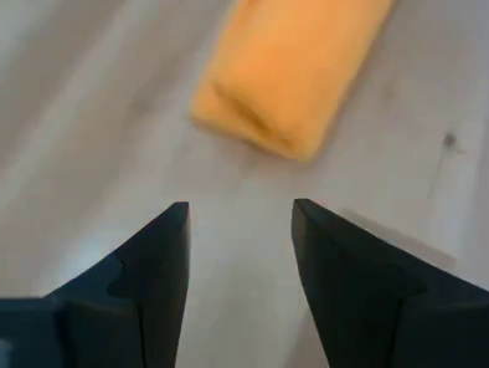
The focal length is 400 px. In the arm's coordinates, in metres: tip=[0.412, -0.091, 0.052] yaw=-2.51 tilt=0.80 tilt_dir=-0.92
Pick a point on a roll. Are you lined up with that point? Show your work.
Roll: pixel (304, 39)
Going straight down, the gripper lands at: (230, 257)
Error right in the image ≈ 0.031 m
Error up in the image ≈ 0.084 m
Image right, in the arm's axes = (cos(yaw), sin(yaw)) = (cos(-2.51), sin(-2.51)) = (-0.807, -0.590)
Image up, in the arm's axes = (-sin(yaw), cos(yaw)) = (0.590, -0.807)
Move = error right × image right + error up × image up = 0.031 × (-0.807, -0.590) + 0.084 × (0.590, -0.807) = (0.025, -0.086) m
Target = tip + move = (0.412, -0.091) + (0.025, -0.086) = (0.437, -0.177) m
Length of the move = √(0.025² + (-0.086)²) = 0.090 m
Lined up (within 0.02 m)? 0.090 ≥ 0.02, so no
